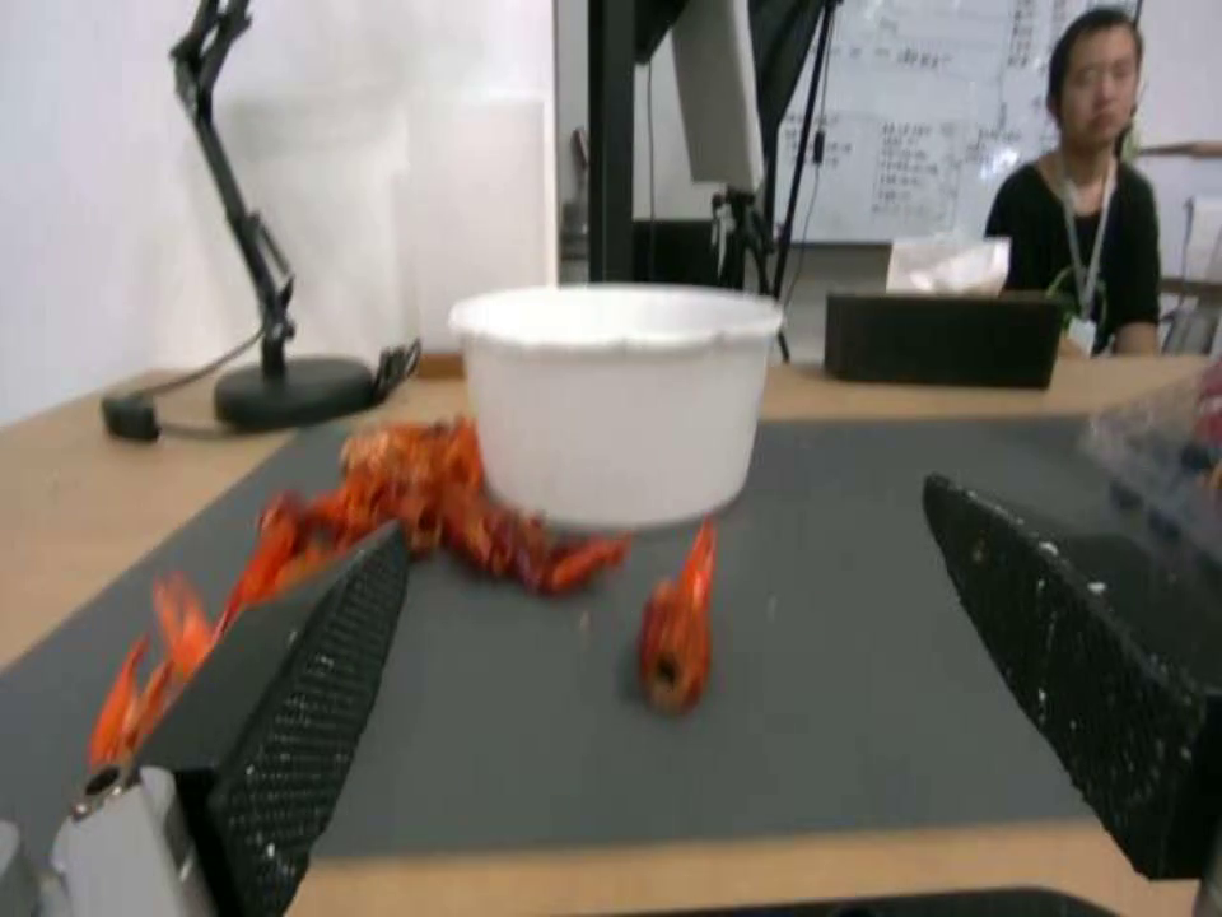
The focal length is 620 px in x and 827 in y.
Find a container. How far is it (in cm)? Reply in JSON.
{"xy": [612, 392], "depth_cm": 33.5}
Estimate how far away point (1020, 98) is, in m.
2.369
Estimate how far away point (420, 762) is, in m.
0.221
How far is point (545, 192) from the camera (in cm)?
68.6
